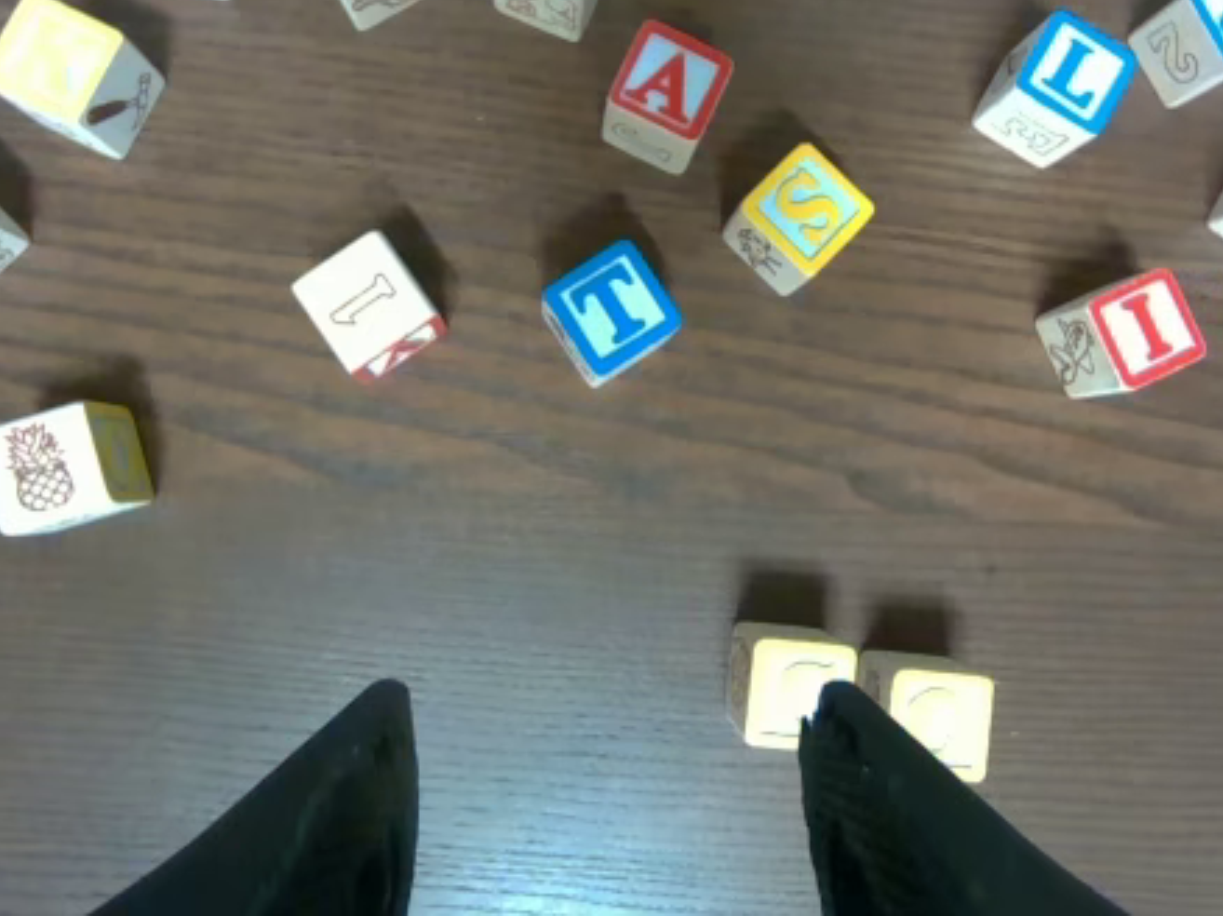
Sweeping the yellow block at <54, 51> away from the pale block at <786, 660> means moving it which way in the image, right or left? Left
If the camera were centred on the yellow block at <54, 51> and should pan to centre the pale block at <786, 660>, which pan direction would be an error, left or right? Left
In a top-to-bottom list of what's in the photo, would the yellow block at <54, 51> be placed ahead of the pale block at <786, 660>? Yes
